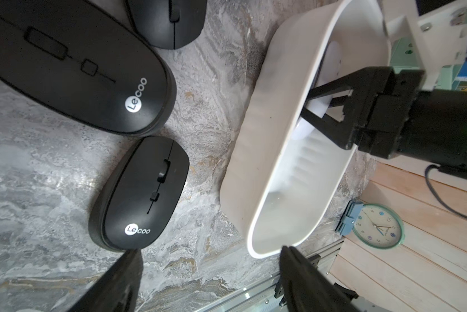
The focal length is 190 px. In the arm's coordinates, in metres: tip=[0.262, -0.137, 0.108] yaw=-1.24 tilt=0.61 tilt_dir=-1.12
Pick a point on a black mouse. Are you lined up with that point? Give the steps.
Black mouse: at (64, 53)
Going straight down, the gripper lands at: (160, 186)
Offset right in the picture ≈ -0.039 m
Offset up in the picture ≈ 0.086 m
Picture right, in the arm's axes = (cos(yaw), sin(yaw)) = (cos(-1.24), sin(-1.24)) = (0.325, -0.946)
Picture up, in the arm's axes = (-sin(yaw), cos(yaw)) = (0.946, 0.325)
Move = offset right × picture right + offset up × picture up = -0.039 × (0.325, -0.946) + 0.086 × (0.946, 0.325) = (0.069, 0.065) m
Goal = tip + move = (0.262, -0.137) + (0.069, 0.065) = (0.331, -0.072) m
Distance to move = √(0.069² + 0.065²) = 0.095 m
Lined up (within 0.02 m)? 0.095 ≥ 0.02, so no
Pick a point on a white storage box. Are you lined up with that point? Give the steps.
White storage box: at (282, 179)
Going straight down, the gripper lands at: (160, 186)
Offset right in the picture ≈ 0.194 m
Offset up in the picture ≈ -0.074 m, ignoring height (the point only appears above the landing spot because of the viewpoint)
Picture right, in the arm's axes = (cos(yaw), sin(yaw)) = (cos(-1.24), sin(-1.24)) = (0.325, -0.946)
Picture up, in the arm's axes = (-sin(yaw), cos(yaw)) = (0.946, 0.325)
Move = offset right × picture right + offset up × picture up = 0.194 × (0.325, -0.946) + (-0.074) × (0.946, 0.325) = (-0.007, -0.208) m
Goal = tip + move = (0.262, -0.137) + (-0.007, -0.208) = (0.255, -0.345) m
Distance to move = √((-0.007)² + (-0.208)²) = 0.208 m
Lined up (within 0.02 m)? 0.208 ≥ 0.02, so no
